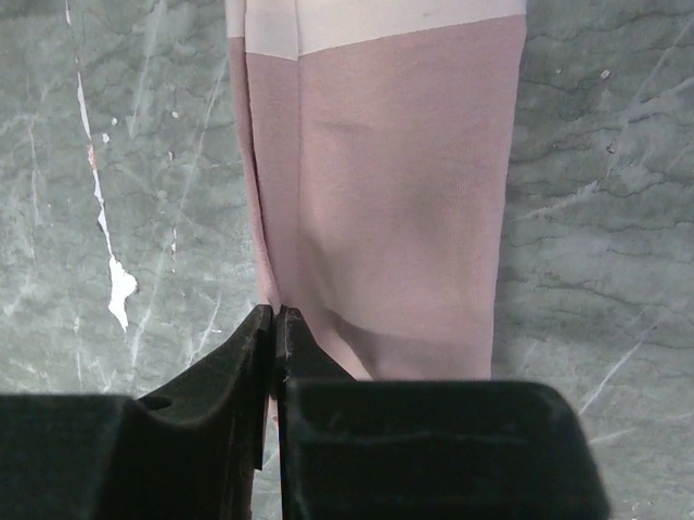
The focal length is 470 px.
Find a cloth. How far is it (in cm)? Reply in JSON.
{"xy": [374, 80], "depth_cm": 13.4}
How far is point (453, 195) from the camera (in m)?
0.137
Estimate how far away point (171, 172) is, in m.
0.178
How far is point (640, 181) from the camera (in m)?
0.120
